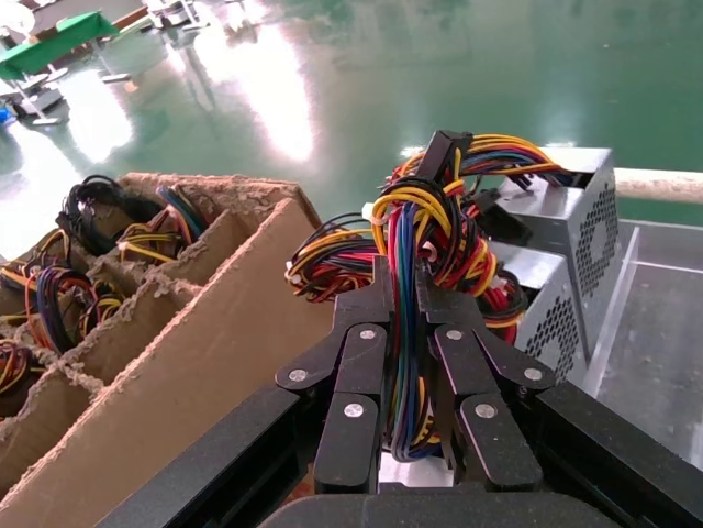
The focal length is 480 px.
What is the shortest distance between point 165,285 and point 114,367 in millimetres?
73

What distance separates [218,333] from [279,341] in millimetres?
54

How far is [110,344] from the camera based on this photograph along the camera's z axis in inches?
14.71

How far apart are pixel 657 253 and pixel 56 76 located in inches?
252.88

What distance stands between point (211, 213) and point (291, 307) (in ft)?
0.472

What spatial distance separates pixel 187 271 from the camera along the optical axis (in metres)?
0.414

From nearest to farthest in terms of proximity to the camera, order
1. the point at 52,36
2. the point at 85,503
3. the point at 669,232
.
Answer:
the point at 85,503 → the point at 669,232 → the point at 52,36

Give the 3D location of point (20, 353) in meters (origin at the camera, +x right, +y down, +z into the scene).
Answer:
(-0.264, 0.072, 0.389)

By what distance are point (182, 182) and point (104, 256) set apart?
10.0 centimetres

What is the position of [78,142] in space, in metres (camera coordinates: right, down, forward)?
(-2.049, -0.912, 3.663)

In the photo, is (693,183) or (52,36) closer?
(693,183)

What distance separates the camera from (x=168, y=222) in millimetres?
476

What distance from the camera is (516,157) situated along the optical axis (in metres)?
0.317

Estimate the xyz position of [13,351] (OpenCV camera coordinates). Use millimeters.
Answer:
(-266, 69, 383)

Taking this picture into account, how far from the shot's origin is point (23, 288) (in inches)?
16.80

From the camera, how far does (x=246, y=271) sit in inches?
13.73

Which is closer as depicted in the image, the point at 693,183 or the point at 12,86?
the point at 693,183

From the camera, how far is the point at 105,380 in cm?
37.2

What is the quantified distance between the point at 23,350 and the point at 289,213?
240 mm

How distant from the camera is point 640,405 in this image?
337 mm

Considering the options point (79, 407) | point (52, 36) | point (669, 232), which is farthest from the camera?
point (52, 36)

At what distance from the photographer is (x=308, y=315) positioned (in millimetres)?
391

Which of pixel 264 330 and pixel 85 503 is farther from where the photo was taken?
pixel 264 330
